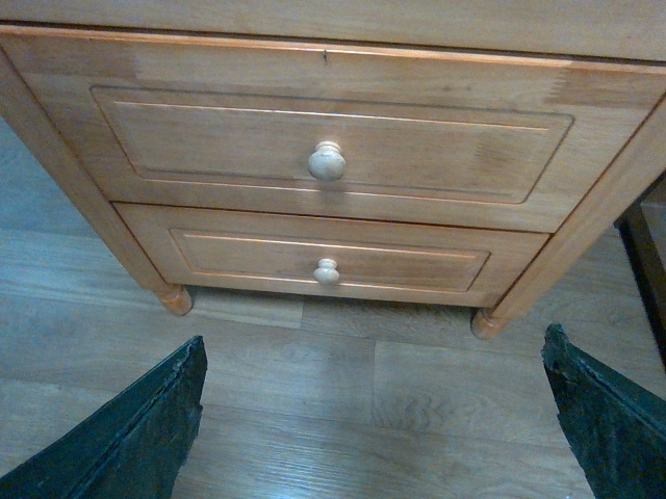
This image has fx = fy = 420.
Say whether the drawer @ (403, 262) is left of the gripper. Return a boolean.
False
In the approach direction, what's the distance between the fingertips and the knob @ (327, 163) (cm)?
19.7 cm.
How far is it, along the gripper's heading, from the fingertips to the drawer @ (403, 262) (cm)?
27.5 cm.
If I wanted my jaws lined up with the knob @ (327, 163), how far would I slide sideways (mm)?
Left 13 mm.
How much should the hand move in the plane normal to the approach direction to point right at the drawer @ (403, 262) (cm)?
Right 6.0 cm / down 14.2 cm.
